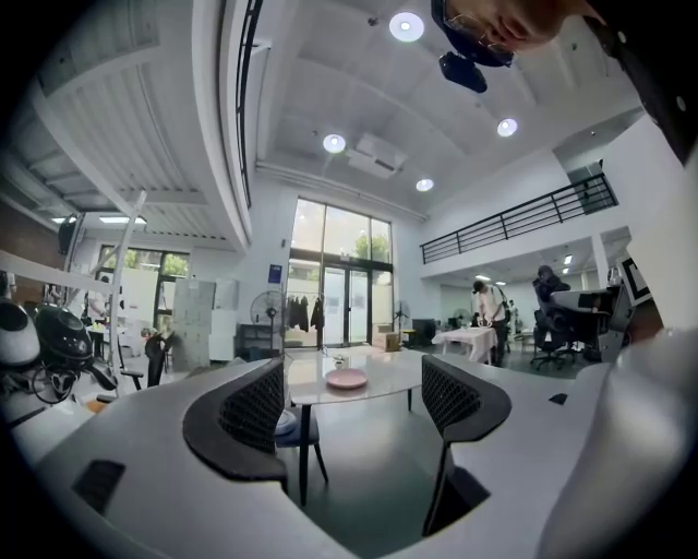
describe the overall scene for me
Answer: It's a bright, high-ceilinged workspace seen through a fisheye lens, with a white table and black chairs in the middle and tall glass doors behind. People are standing around in the background on the right, and an upper level with a black railing runs above them. Part of someone's face with glasses shows at the top edge.
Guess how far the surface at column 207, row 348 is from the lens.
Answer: 2.48 metres
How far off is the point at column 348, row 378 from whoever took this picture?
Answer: 0.86 metres
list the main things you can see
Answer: A white table with a pink dish on it, black chairs, glass doors, standing fans, hanging clothes, ceiling lights, a railing and several people.
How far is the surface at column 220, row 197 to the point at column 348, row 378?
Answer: 2.26 metres
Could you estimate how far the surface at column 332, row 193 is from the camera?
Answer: 4.87 metres
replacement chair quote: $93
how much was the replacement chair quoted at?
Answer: The replacement chair was quoted at $93.
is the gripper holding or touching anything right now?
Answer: Nothing that I can see
